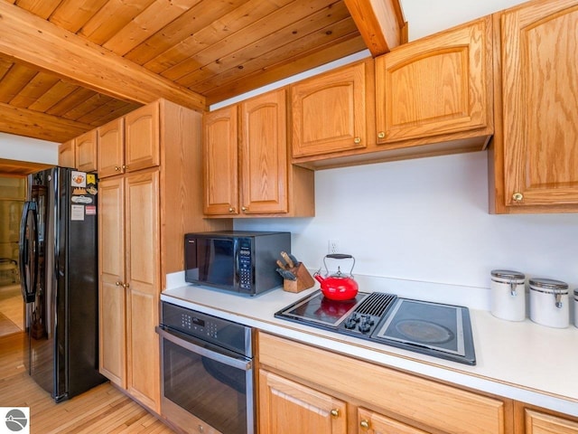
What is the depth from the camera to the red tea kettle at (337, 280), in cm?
134.5
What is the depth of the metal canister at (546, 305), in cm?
102.2
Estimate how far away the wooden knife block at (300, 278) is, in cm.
158.2
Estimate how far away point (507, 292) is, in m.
1.100
